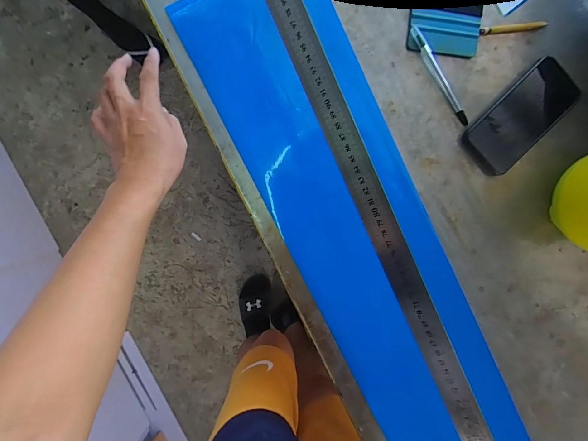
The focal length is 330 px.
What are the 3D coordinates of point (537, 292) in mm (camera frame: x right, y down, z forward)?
(361, 107, 487)

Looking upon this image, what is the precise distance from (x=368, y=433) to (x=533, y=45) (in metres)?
0.607

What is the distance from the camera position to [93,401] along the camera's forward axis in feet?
0.886

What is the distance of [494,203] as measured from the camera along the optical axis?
470 millimetres

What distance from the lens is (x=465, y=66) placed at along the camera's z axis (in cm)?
45.2

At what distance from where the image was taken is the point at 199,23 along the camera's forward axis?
44.9 centimetres

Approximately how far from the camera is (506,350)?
0.494 metres

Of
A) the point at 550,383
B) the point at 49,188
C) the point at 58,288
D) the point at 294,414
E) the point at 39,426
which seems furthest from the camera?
the point at 49,188

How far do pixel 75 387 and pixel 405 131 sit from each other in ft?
1.505

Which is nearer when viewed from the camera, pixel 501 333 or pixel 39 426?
pixel 39 426

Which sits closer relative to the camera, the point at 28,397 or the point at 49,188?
the point at 28,397

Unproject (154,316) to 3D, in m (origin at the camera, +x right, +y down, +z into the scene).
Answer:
(-0.502, 0.347, 1.181)

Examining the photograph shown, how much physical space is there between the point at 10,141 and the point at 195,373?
3.366ft

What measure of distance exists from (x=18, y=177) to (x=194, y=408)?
103.7 centimetres

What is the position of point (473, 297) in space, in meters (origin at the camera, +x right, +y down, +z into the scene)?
(0.266, 0.114, 0.485)

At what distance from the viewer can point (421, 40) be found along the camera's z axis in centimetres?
43.5

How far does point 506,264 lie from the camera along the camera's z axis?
18.97 inches

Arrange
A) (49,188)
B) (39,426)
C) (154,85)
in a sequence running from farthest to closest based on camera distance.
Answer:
(49,188), (154,85), (39,426)

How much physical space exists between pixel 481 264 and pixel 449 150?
0.173m

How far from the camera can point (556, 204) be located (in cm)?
44.8

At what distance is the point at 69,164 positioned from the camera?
1.118 metres

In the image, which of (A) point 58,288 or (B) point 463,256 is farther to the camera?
(B) point 463,256

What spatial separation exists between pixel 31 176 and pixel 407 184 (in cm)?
124.4
